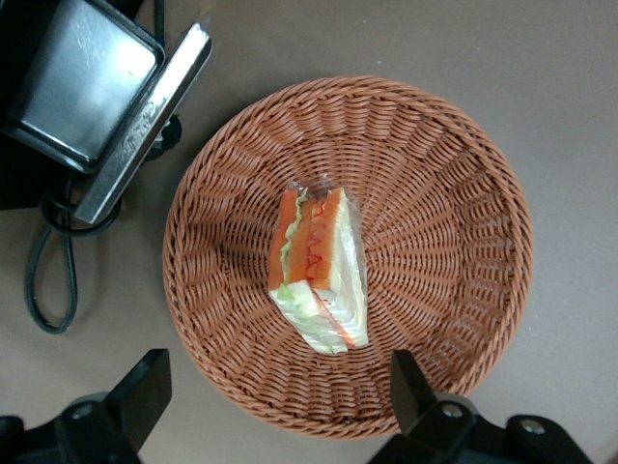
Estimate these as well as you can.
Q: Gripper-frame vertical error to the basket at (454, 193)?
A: up 6.2 cm
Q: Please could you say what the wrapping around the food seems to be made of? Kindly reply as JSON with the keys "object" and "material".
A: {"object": "food wrapping", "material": "clear plastic"}
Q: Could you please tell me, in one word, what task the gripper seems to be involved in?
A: Picking
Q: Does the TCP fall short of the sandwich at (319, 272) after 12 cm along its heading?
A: no
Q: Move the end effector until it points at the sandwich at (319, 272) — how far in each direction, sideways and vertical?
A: right 1.7 cm; up 2.2 cm
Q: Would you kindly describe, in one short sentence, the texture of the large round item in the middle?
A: It has a ridged, woven texture that radiates outward from its centre.
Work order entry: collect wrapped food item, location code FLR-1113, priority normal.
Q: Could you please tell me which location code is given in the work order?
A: Location code FLR-1113
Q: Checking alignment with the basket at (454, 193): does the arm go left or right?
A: right
